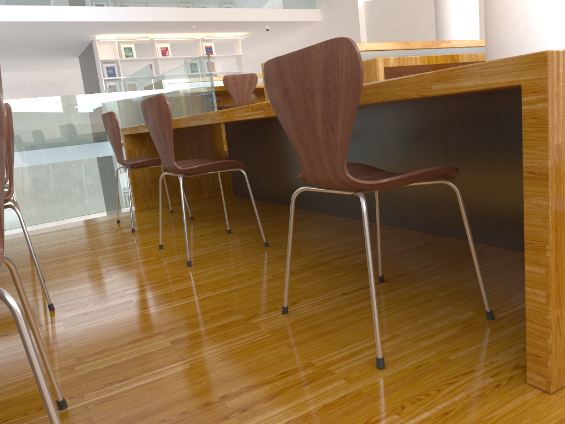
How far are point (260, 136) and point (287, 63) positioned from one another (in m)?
2.12

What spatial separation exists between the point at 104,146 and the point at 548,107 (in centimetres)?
318

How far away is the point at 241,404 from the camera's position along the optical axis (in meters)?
0.97

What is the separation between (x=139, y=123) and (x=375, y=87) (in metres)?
2.79

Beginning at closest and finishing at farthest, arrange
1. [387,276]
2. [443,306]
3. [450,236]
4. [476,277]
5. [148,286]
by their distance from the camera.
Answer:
1. [443,306]
2. [476,277]
3. [387,276]
4. [148,286]
5. [450,236]

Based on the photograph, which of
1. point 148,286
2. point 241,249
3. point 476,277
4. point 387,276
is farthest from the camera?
point 241,249

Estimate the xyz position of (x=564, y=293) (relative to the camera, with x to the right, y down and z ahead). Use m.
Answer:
(0.50, 0.15, 0.88)

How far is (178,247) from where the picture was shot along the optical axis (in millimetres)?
2348

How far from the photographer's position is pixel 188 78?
14.1ft

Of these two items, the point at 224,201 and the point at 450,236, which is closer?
the point at 450,236

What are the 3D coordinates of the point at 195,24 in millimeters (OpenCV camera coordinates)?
(-1522, -3290, 8570)

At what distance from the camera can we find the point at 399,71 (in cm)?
294

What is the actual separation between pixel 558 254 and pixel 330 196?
1.83m

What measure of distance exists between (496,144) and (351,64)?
3.20 feet

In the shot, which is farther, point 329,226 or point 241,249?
point 329,226

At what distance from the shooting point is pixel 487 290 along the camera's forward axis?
141cm

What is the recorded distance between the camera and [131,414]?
98 cm

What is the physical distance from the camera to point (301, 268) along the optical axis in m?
1.80

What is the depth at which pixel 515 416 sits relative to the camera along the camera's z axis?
2.77 ft

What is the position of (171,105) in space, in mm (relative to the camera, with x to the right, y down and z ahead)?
(-843, -813, 3726)

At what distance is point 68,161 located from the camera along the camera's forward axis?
3348 millimetres

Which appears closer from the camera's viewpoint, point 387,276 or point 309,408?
point 309,408

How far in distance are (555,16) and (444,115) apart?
518 mm
